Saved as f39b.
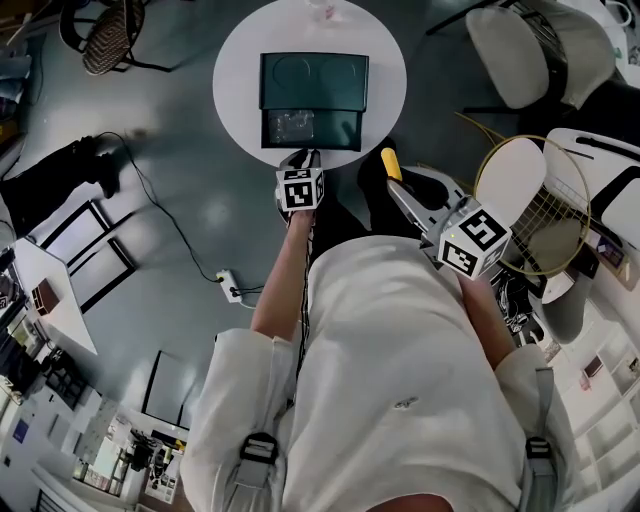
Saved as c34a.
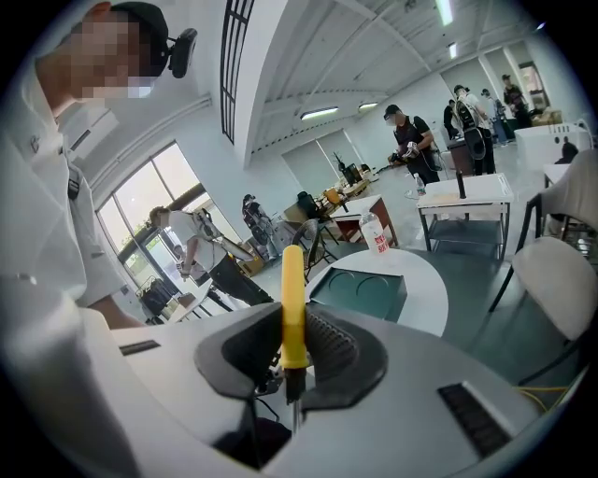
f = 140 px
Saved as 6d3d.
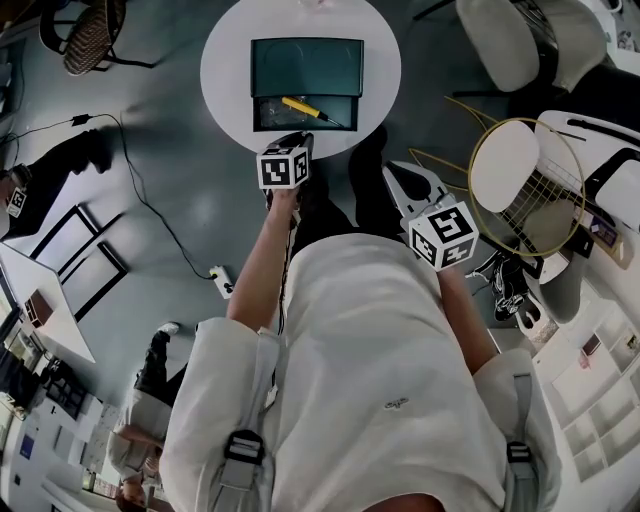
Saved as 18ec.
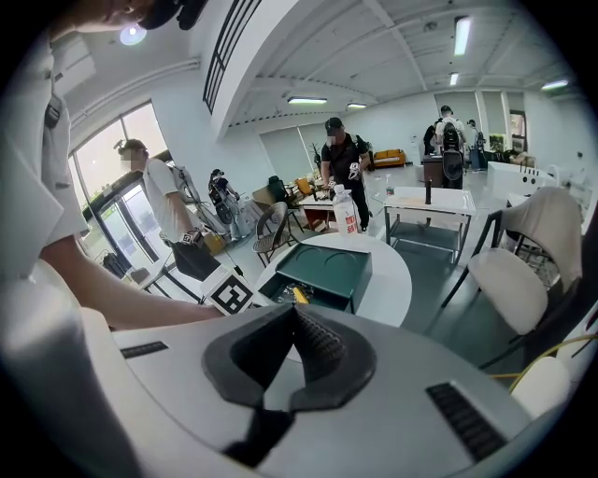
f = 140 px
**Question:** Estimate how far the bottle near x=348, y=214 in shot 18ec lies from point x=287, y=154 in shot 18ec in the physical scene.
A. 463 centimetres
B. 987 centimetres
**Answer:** A

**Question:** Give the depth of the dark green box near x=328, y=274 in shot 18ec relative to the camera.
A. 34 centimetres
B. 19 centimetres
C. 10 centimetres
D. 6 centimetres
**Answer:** A

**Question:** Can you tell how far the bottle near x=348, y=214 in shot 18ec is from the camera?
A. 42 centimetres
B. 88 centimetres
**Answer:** A

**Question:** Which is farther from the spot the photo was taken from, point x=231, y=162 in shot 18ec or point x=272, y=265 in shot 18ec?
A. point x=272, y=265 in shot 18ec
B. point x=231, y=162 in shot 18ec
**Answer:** B

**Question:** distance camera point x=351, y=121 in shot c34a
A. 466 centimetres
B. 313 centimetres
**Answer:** A

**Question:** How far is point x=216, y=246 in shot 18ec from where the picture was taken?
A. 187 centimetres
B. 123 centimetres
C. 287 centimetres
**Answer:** C

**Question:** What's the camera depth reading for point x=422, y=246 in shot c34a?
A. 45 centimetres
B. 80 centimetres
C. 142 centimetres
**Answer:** C

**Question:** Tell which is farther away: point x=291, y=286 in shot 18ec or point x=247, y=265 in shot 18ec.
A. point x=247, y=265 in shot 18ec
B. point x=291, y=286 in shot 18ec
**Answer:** A

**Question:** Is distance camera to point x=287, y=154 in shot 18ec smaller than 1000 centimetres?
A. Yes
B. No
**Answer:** A

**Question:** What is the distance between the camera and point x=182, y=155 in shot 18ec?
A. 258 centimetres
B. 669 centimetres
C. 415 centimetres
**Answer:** A

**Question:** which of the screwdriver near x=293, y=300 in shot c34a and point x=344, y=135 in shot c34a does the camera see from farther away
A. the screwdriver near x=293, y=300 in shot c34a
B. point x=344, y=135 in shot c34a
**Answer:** B

